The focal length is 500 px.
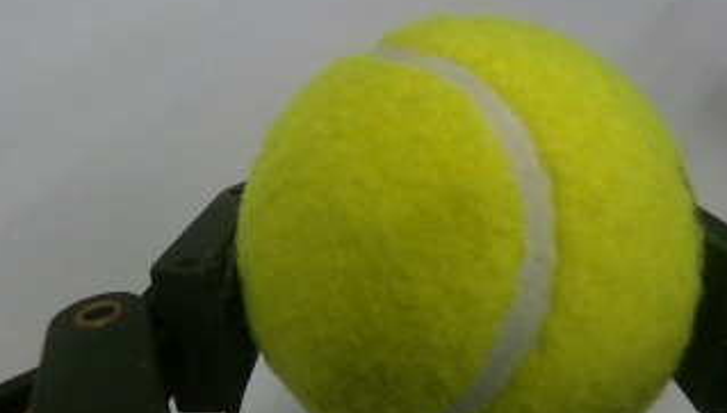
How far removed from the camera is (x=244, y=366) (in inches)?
3.32

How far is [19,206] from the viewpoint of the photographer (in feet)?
0.616

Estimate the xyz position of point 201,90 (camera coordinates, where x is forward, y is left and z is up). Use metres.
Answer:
(0.218, 0.070, 0.050)

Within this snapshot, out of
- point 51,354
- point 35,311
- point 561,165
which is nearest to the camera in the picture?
point 561,165

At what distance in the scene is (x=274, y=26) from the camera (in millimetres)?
238

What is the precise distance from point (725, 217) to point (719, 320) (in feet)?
0.686

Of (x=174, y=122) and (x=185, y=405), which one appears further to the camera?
(x=174, y=122)

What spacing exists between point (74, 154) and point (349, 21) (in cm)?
13.6

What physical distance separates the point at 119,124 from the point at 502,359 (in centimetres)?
20.3

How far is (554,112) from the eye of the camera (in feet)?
0.143

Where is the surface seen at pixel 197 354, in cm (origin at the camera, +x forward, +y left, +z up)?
(7.6, 2.5, -2.2)

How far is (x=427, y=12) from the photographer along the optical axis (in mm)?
257

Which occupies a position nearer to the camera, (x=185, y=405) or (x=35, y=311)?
(x=185, y=405)

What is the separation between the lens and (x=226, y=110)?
0.709 ft

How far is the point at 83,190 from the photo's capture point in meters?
0.193

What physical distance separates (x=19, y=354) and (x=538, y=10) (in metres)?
0.284

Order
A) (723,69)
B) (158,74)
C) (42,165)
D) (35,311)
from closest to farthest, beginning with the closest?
(35,311) < (42,165) < (158,74) < (723,69)

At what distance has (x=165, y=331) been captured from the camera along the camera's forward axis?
2.88 inches

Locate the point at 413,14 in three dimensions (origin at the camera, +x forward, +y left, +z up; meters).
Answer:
(0.255, -0.026, 0.099)

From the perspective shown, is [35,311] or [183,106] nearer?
[35,311]

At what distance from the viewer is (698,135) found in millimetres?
254

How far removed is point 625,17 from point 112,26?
27.3cm
